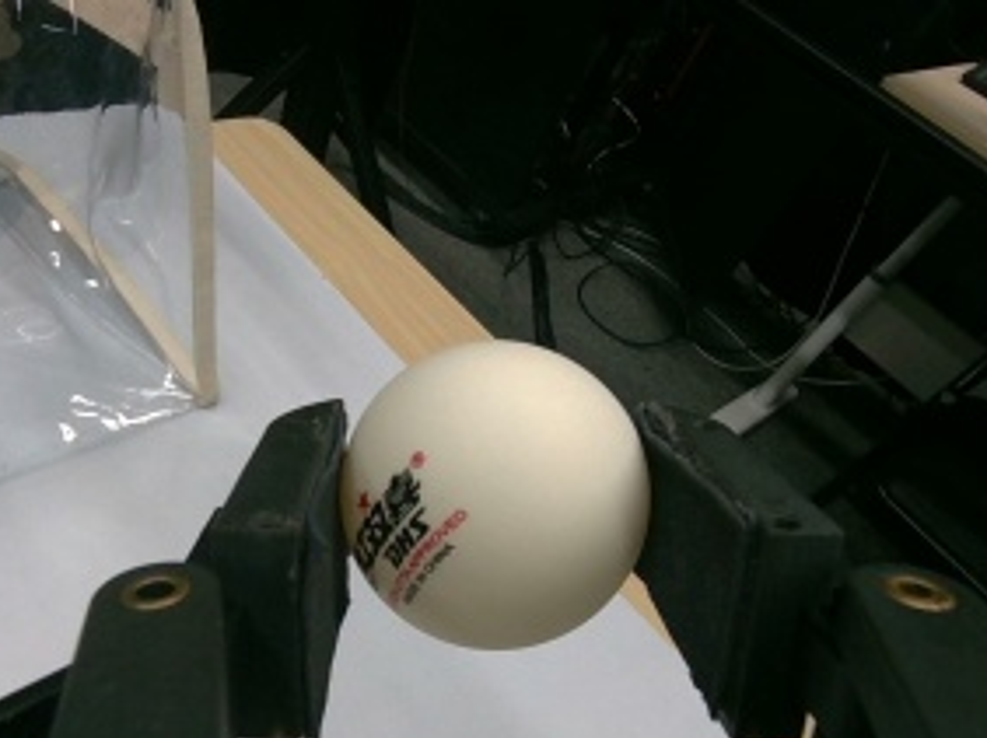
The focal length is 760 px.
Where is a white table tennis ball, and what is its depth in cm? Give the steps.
Pixel: (495, 463)
Endpoints: (495, 344), (495, 648)
Apparent span = 648 - 344 = 304 px
True span ≈ 3.7 cm
Distance from the camera = focal length * true span / apparent span = 760 * 3.7 / 304 = 9.2 cm
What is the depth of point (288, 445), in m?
0.09
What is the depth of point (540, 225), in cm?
177.3
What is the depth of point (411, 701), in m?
0.33
